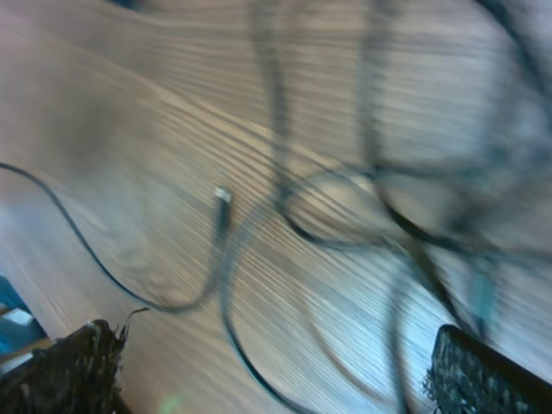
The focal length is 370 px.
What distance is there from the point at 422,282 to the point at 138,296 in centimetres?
28.1

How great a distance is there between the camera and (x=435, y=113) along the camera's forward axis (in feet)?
0.564

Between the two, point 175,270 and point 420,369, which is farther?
point 175,270

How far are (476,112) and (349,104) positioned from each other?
0.205ft

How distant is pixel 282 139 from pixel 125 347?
0.311 m

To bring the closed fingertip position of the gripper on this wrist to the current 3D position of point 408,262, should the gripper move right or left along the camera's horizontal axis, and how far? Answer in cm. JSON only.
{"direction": "right", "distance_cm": 6.8}

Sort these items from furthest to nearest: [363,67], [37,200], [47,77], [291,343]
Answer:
[37,200], [47,77], [291,343], [363,67]

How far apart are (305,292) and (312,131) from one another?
101 mm

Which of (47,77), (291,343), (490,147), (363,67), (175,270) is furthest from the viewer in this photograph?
(47,77)

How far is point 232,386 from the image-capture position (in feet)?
0.993

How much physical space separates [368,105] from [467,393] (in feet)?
0.479

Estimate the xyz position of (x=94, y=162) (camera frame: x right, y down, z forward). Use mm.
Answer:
(-182, -45, 377)

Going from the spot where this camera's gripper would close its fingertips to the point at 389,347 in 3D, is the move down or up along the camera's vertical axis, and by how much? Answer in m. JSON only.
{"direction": "down", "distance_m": 0.045}

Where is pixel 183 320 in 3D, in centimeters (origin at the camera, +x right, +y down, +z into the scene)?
(-8.1, 10.0, 32.9)

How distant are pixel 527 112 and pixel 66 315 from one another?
548 millimetres

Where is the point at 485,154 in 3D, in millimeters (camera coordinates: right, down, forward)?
(93, -23, 162)

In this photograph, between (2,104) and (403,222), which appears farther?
(2,104)

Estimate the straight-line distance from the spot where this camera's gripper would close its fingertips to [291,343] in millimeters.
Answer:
169

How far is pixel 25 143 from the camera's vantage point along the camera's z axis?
48.1 cm

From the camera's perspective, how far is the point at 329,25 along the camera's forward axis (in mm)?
197

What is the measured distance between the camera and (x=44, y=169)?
1.507ft

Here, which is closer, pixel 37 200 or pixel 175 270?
pixel 175 270

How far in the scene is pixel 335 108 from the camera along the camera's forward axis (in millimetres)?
203

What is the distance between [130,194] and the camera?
346mm

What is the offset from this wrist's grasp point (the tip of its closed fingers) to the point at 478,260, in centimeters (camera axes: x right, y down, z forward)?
(9.3, -1.0, 7.6)

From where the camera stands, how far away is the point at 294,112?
0.721ft

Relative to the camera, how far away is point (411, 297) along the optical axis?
0.195 metres
